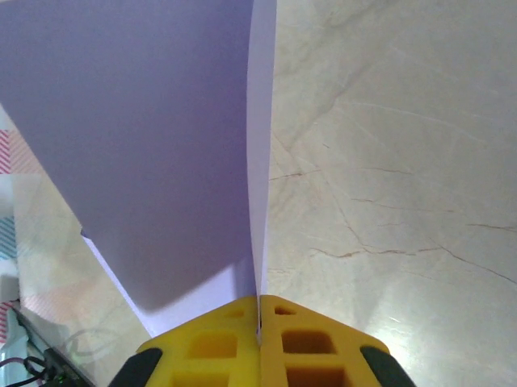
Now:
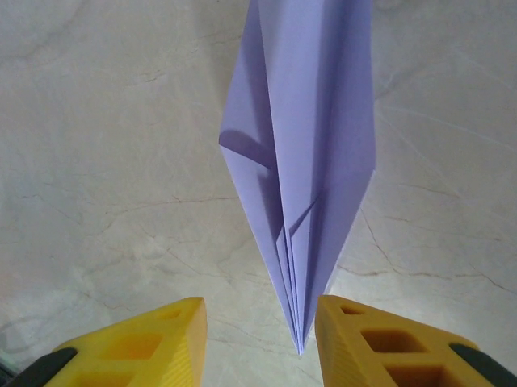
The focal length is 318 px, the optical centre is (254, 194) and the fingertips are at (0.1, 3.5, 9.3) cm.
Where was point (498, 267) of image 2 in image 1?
[455, 238]
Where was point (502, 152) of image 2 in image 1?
[443, 129]
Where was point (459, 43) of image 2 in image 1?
[394, 42]
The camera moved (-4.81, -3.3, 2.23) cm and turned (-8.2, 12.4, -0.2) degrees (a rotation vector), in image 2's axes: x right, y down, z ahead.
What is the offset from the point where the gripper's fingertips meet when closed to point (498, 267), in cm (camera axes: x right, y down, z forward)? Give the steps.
Same point in image 1: (455, 238)
Lens distortion: small
Corrected for the turn = (455, 238) rotated by (8.2, -12.4, 0.2) degrees = (368, 190)
Disparity in x = 368 - 498 = -130 px
Pixels from centre = 368 - 254 = 114 px
Depth = (focal length × move right - pixels from centre × move ahead) / disparity = (318 × (-4.81) - 114 × 2.23) / (-130) = (-1529.58 - 254.22) / (-130) = -1783.8 / (-130) = 13.7 cm
Right of the camera = (x - centre x) × depth / focal length = (498 - 254) × 13.7 / 318 = 10.5 cm
Down from the camera = (y - centre y) × depth / focal length = (267 - 194) × 13.7 / 318 = 3.1 cm
Offset = (right, down, depth) - fingertips = (10.5, 3.1, 13.7) - (0.1, 3.5, 9.3) = (10.4, -0.4, 4.4) cm
Would the fingertips close on that exact spot? no
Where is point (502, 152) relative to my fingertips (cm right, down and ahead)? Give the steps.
Same point in image 1: (443, 129)
Lens distortion: small
Corrected for the turn = (443, 129) rotated by (8.2, -12.4, 0.2) degrees = (365, 89)
Disparity in x = 365 - 502 = -137 px
Pixels from centre = 365 - 254 = 111 px
Depth = (focal length × move right - pixels from centre × move ahead) / disparity = (318 × (-4.81) - 111 × 2.23) / (-137) = (-1529.58 - 247.53) / (-137) = -1777.11 / (-137) = 13.0 cm
Right of the camera ≈ 10.3 cm
Down from the camera ≈ -1.7 cm
Offset = (right, down, depth) - fingertips = (10.3, -1.7, 13.0) - (0.1, 3.5, 9.3) = (10.2, -5.2, 3.7) cm
Would the fingertips close on that exact spot? no
